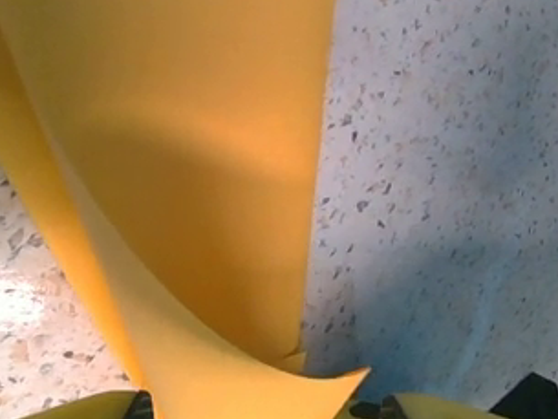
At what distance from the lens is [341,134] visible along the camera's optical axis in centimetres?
16.6

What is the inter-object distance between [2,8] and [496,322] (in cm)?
22.3

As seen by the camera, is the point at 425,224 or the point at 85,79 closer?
the point at 85,79

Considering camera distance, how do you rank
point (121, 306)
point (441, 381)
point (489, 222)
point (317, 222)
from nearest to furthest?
point (121, 306)
point (317, 222)
point (489, 222)
point (441, 381)

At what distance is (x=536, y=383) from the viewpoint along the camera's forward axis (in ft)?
0.682

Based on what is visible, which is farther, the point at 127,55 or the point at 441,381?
the point at 441,381

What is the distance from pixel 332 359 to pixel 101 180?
10.3 cm

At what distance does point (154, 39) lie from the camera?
0.382ft

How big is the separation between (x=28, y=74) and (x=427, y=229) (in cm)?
13.5

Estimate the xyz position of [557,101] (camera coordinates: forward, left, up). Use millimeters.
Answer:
(239, -93, 36)

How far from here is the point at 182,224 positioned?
136 mm

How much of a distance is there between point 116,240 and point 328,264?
7.1 centimetres

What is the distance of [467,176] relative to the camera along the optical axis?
0.706 feet

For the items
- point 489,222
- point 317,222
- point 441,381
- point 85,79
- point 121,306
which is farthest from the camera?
point 441,381

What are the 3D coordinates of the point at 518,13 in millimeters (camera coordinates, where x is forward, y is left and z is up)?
(200, -68, 55)

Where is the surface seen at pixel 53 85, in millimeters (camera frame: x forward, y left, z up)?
(108, 35, 19)

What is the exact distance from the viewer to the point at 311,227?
0.563ft

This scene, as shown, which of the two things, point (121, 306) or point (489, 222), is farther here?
point (489, 222)

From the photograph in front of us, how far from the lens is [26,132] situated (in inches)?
4.29

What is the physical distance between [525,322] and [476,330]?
4.3 centimetres

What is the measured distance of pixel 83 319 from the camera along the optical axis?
134 millimetres

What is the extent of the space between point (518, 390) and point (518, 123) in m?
0.081

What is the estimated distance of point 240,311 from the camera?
0.519 ft
